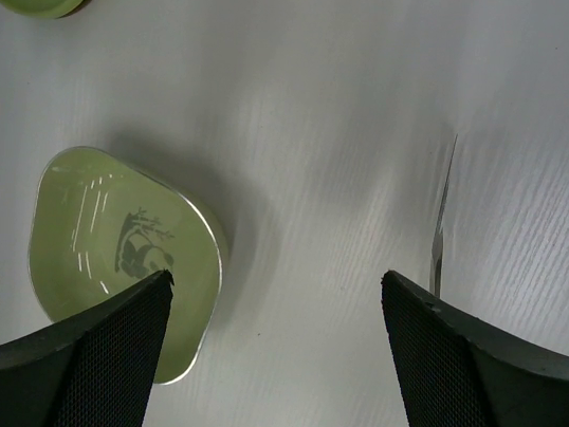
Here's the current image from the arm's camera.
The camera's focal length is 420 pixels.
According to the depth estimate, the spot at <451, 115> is 204 mm from the camera.
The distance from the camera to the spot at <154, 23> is 247 mm.
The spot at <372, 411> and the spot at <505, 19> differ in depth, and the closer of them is the spot at <505, 19>.
